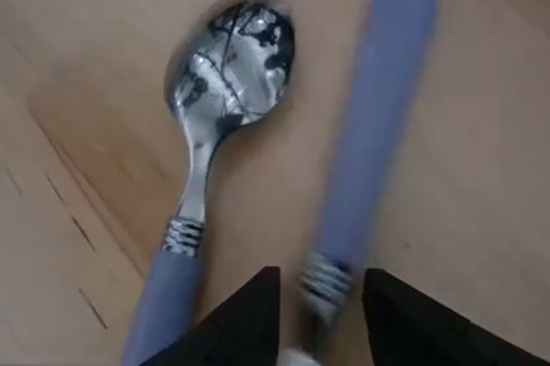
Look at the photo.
Input: How far away is the silver spoon near [229, 71] from the hand's fingertips, in centimetres?
Output: That's about 6.4 cm.
